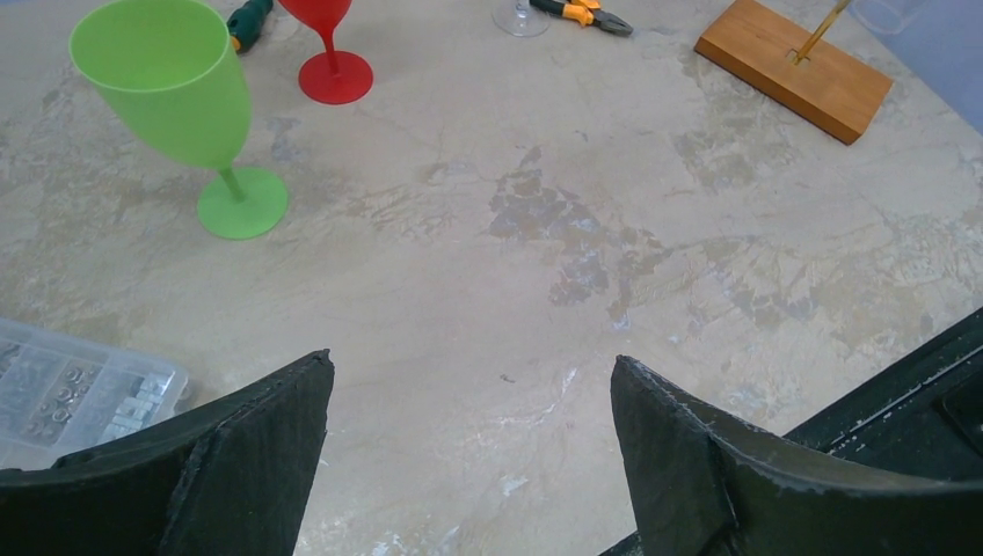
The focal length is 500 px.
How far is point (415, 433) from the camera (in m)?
0.369
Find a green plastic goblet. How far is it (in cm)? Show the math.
Position in the image: (152, 49)
Endpoints: (149, 145), (242, 71)
Span in the image = sqrt((242 - 149)^2 + (145 - 71)^2) = 119 px
True span: about 7.4 cm
Distance = focal length * true span / span in the image = 500 * 7.4 / 119 = 31.1 cm
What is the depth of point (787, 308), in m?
0.457
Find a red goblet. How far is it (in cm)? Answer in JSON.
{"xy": [336, 72], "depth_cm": 50.6}
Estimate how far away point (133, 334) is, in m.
0.374
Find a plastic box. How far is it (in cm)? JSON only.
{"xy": [87, 393], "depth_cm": 32.0}
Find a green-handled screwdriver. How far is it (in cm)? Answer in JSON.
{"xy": [247, 29], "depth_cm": 49.8}
